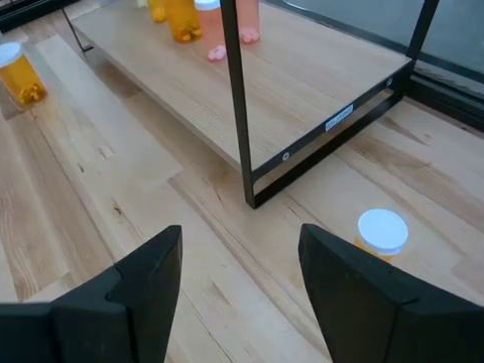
<question>Quick one, camera's view: which side of the yellow medicine bottle located at (4, 58) is closer to the gripper, right or left?
Options: right | left</question>
<answer>right</answer>
<question>Would pushing the slim pink bottle located at (251, 31) to the right, as seen from the camera, move it toward the yellow medicine bottle located at (4, 58)?
Options: yes | no</question>
<answer>no</answer>
